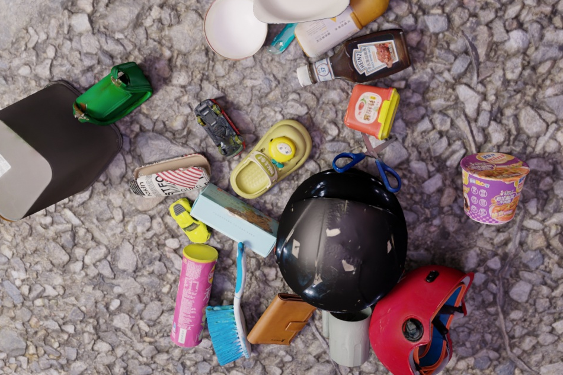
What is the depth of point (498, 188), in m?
0.904
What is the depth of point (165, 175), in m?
1.042
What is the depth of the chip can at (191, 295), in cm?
113.0
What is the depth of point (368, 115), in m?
0.919
